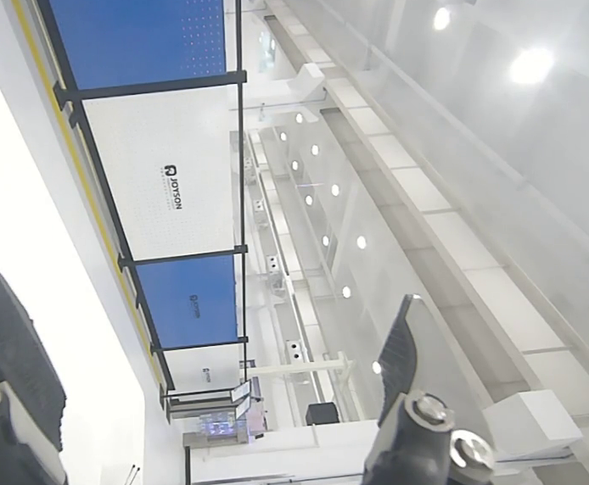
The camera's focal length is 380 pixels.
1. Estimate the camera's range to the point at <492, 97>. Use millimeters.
4058 millimeters
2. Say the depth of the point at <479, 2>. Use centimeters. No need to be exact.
405 centimeters
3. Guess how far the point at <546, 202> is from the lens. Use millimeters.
3702 millimeters
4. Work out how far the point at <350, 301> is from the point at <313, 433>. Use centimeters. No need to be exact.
220 centimeters
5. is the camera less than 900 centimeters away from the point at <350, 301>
yes
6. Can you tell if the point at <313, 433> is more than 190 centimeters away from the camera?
yes
